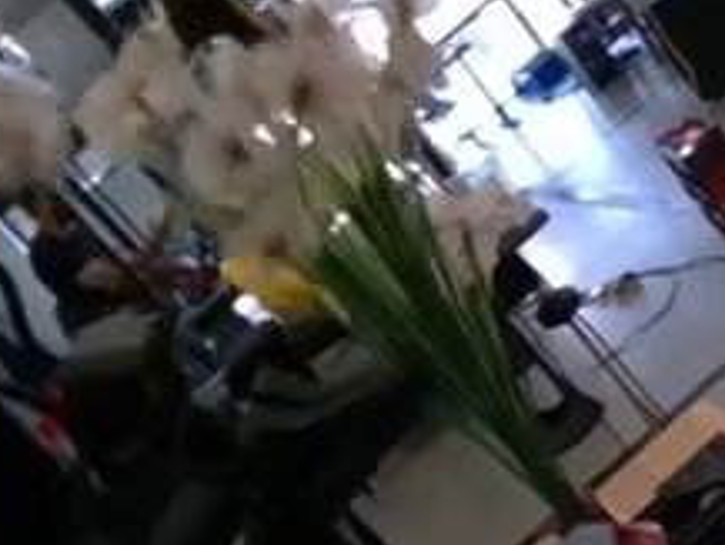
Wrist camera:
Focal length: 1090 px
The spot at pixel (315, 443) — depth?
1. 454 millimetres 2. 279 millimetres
1
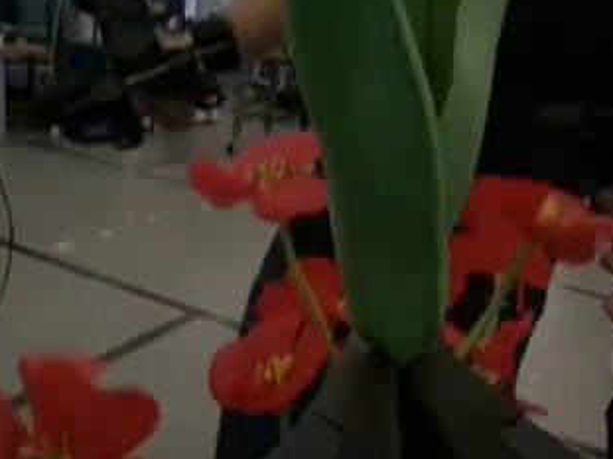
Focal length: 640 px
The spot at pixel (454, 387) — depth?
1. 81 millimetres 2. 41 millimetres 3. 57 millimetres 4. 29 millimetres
1
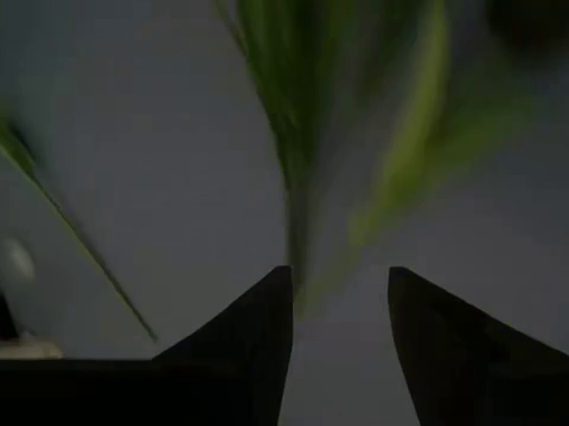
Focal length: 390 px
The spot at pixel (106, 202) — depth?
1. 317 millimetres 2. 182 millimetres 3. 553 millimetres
1
